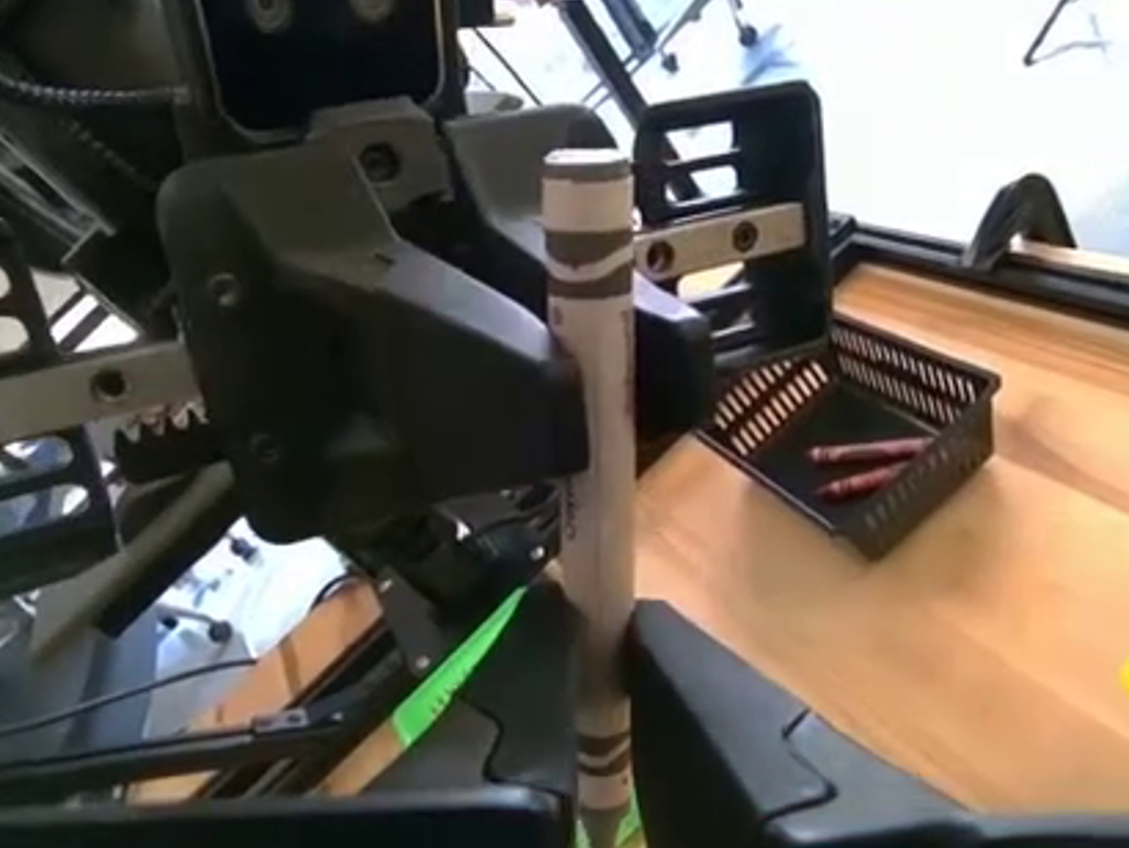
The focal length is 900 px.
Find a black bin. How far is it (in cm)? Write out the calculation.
Position in the image: (855, 392)
Edge pixels: (795, 505), (910, 343)
Size in the image = √((910 − 795)² + (505 − 343)²) = 199 px
Physical size ≈ 11.0 cm
Distance = focal length × physical size ÷ size in the image = 900 × 11.0 ÷ 199 = 49.7 cm
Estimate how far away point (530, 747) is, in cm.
6.7
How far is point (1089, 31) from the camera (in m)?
2.090
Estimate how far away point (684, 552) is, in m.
0.559
